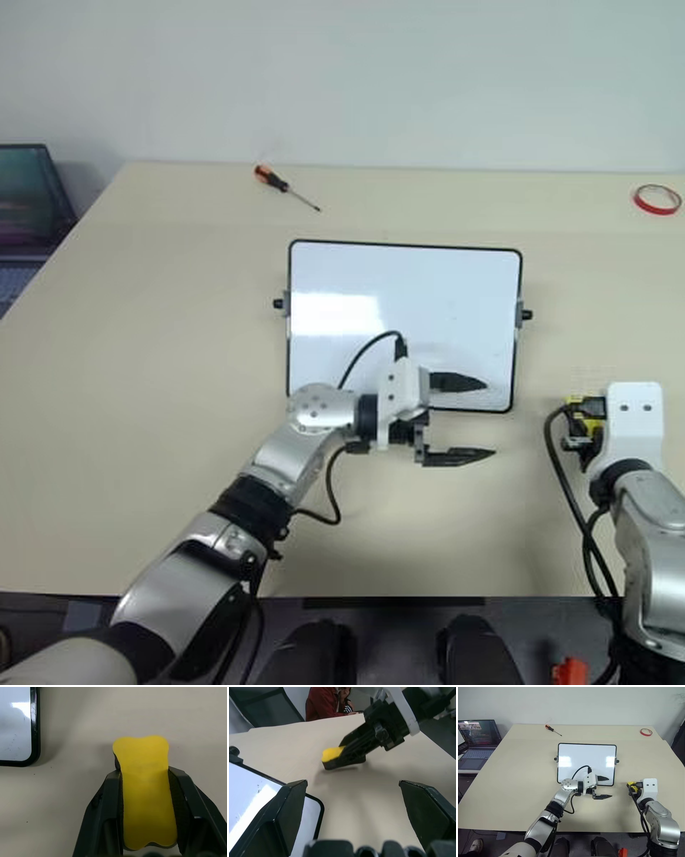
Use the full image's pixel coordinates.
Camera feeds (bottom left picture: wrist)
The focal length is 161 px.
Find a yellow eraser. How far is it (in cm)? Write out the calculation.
Pixel: (142, 784)
Edges: (139, 737), (150, 843)
Span in pixels = √((150 - 139)² + (843 - 737)²) = 107 px
Real span ≈ 6.0 cm
Distance from the camera = focal length · real span / span in pixels = 161 · 6.0 / 107 = 9.0 cm
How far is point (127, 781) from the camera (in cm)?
8.7
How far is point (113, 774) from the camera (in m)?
0.087
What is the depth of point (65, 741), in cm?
11.2
